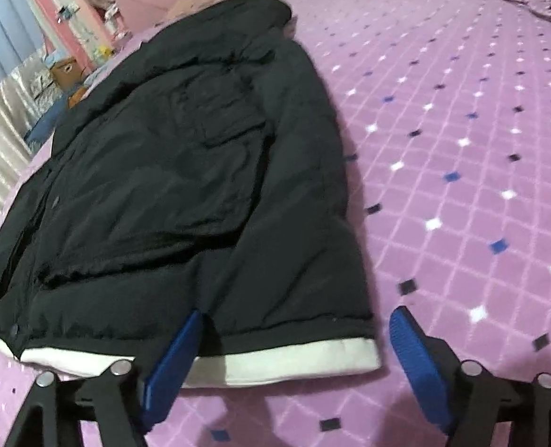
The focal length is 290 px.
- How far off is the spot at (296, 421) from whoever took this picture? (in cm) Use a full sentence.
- The distance from the camera to the spot at (296, 421) comes out to 10.9 cm.
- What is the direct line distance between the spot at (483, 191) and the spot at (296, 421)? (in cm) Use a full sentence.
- The 3D distance between the spot at (483, 191) and the spot at (296, 421) comes to 15.8 cm.
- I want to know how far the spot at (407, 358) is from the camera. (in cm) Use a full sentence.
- In camera coordinates, the spot at (407, 358) has a depth of 8.6 cm.
